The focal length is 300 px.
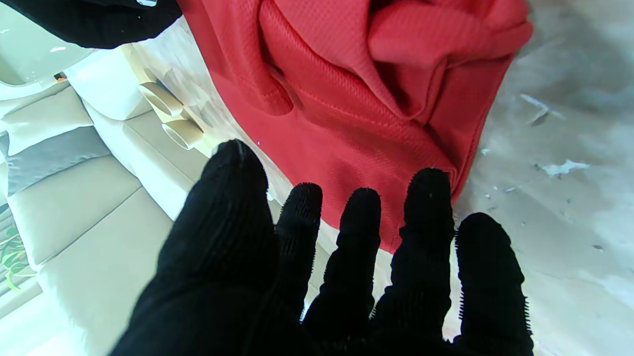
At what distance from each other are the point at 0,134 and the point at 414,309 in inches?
39.59

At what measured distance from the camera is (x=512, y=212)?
0.140 m

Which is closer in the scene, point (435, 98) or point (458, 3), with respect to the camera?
point (458, 3)

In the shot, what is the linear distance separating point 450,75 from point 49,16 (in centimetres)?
30.1

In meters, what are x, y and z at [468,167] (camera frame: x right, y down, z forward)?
(0.069, -0.005, 0.140)

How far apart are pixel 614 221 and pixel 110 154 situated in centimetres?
79.2

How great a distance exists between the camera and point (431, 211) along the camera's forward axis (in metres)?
0.110

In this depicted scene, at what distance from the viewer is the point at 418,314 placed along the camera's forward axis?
0.098 meters

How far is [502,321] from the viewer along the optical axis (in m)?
0.096

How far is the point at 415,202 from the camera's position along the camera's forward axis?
114 mm

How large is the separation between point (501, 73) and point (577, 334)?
0.143 metres

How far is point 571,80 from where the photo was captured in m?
0.093

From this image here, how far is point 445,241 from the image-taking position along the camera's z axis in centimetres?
11.1

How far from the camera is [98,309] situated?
1.472 feet

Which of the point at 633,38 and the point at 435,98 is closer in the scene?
the point at 633,38

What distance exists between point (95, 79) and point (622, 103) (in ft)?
3.558

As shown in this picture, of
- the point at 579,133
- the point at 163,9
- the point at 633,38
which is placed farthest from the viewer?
the point at 163,9

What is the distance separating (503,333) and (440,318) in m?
0.018

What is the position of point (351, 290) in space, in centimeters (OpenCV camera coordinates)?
(1.4, 4.4, 11.7)

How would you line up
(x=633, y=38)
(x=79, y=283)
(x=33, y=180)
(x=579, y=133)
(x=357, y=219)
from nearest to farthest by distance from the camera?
(x=633, y=38) < (x=579, y=133) < (x=357, y=219) < (x=79, y=283) < (x=33, y=180)

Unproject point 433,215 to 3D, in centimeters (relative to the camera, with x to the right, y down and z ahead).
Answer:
(4.2, 1.4, 11.0)

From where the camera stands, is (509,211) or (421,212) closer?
(421,212)

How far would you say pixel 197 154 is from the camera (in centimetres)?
67.3
